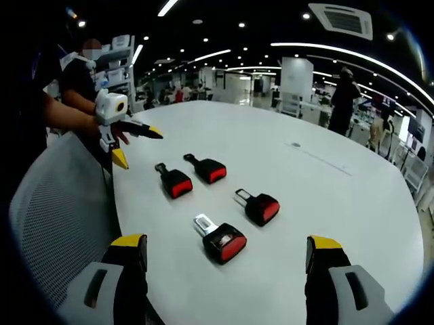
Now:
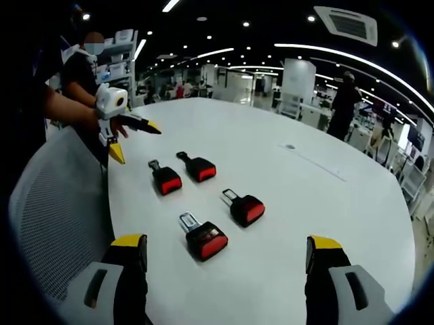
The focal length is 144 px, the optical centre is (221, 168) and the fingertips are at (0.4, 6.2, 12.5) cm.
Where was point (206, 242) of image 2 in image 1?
[225, 245]
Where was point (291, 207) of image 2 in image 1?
[304, 204]
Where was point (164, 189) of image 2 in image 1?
[174, 192]
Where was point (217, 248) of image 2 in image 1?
[236, 250]
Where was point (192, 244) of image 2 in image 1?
[209, 248]
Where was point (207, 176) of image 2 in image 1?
[218, 177]
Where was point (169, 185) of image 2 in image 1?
[180, 188]
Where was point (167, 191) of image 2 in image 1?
[177, 194]
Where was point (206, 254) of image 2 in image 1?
[226, 257]
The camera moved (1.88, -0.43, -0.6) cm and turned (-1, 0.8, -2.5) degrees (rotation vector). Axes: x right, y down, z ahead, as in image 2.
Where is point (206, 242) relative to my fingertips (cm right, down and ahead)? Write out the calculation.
Same point in image 1: (225, 245)
Lens distortion: too large to triangulate
Depth by eye ≈ 17.4 cm
Right of the camera ≈ -2.0 cm
Down from the camera ≈ 10.0 cm
From the fingertips = (right, down, depth) − fingertips = (-2.0, 10.0, 17.4) − (0.4, 6.2, 12.5) = (-2.4, 3.8, 4.9) cm
Is that point where the fingertips would close? no
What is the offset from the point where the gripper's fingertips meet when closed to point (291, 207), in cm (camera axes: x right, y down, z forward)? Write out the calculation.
Same point in image 1: (304, 204)
Lens distortion: too large to triangulate
Depth by eye ≈ 27.0 cm
Right of the camera ≈ 14.9 cm
Down from the camera ≈ 8.3 cm
From the fingertips = (right, down, depth) − fingertips = (14.9, 8.3, 27.0) − (0.4, 6.2, 12.5) = (14.5, 2.1, 14.5) cm
Is that point where the fingertips would close? no
